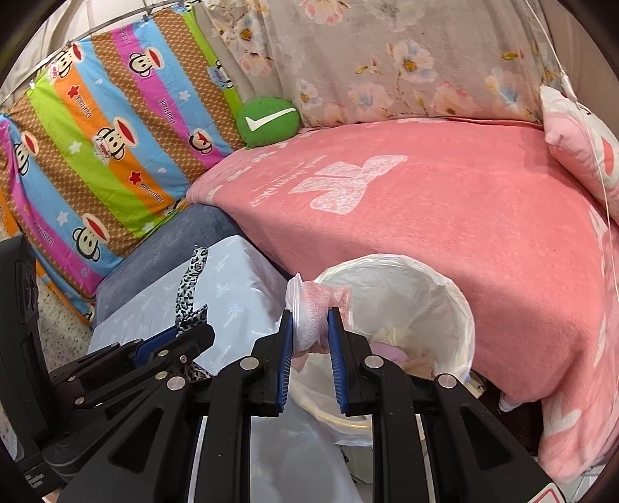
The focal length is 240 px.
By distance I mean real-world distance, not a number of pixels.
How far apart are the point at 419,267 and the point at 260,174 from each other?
2.220 feet

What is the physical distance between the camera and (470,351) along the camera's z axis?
0.20 m

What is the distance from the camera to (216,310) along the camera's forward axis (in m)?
0.42

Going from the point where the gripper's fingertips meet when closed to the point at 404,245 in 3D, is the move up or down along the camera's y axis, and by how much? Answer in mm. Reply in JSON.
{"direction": "up", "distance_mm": 58}

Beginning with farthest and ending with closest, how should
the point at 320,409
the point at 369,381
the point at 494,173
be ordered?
the point at 494,173 → the point at 320,409 → the point at 369,381

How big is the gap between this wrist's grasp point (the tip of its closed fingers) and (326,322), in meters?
0.01

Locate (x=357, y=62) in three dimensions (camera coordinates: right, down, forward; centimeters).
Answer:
(17.9, -76.9, 68.2)

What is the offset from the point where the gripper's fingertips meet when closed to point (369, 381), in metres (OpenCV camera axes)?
(0.019, 0.005, -0.056)

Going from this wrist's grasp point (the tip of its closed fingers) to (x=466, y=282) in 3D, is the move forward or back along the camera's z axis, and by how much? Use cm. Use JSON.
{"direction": "forward", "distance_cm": 13.3}

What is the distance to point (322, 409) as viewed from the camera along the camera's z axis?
0.22 metres

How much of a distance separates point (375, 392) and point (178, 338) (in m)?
0.12

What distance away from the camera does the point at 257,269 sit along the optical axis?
507 mm

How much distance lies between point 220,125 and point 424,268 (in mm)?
1261

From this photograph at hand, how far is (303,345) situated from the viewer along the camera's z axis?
114 mm

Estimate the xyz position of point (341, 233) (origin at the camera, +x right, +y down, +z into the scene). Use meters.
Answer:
(0.051, -0.047, 0.409)

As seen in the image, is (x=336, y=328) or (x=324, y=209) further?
(x=324, y=209)

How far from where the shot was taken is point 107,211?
780mm

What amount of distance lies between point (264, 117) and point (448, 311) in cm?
125.6

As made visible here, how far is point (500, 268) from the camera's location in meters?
0.23

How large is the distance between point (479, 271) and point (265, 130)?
1.22 metres

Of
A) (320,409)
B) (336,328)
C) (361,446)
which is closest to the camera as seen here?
(336,328)

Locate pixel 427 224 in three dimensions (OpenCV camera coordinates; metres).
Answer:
(0.179, -0.054, 0.335)

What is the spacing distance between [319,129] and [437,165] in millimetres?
834

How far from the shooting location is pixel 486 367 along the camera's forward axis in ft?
0.96

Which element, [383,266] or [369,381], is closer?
[369,381]

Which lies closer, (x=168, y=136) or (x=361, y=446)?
(x=361, y=446)

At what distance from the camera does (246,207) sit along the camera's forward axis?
64.5 cm
